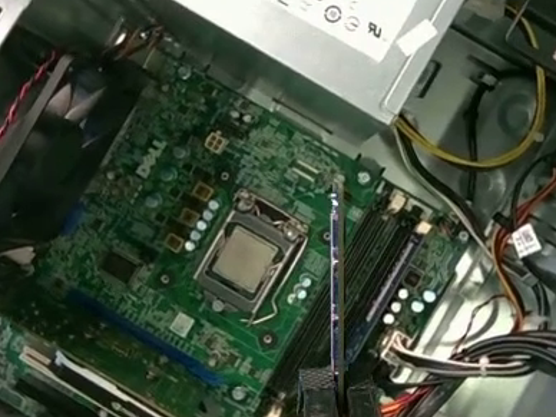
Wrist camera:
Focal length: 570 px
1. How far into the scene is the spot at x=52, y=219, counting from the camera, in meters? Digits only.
0.297
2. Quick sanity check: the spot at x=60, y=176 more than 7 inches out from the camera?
yes
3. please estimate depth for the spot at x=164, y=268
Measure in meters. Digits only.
0.364
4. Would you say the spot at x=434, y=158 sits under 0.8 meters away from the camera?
yes
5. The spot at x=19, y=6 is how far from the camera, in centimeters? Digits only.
20.5
